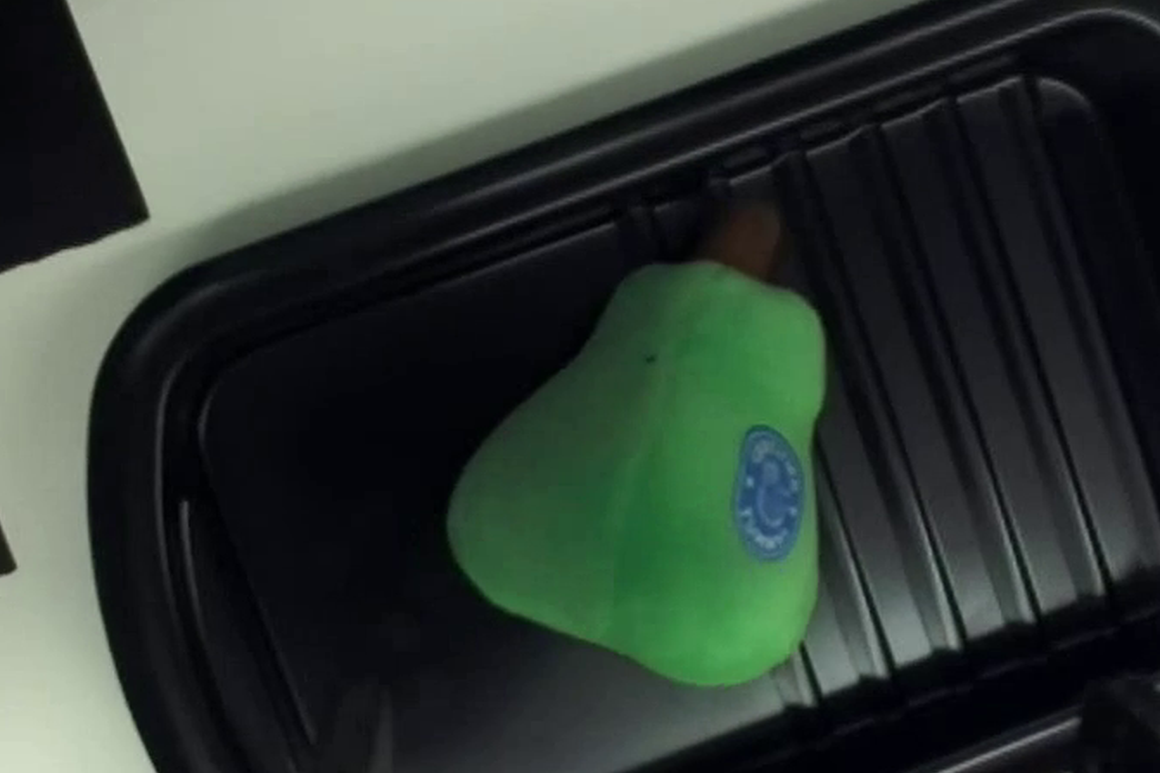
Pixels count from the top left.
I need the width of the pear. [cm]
7.5 cm

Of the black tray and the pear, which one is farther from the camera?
The black tray

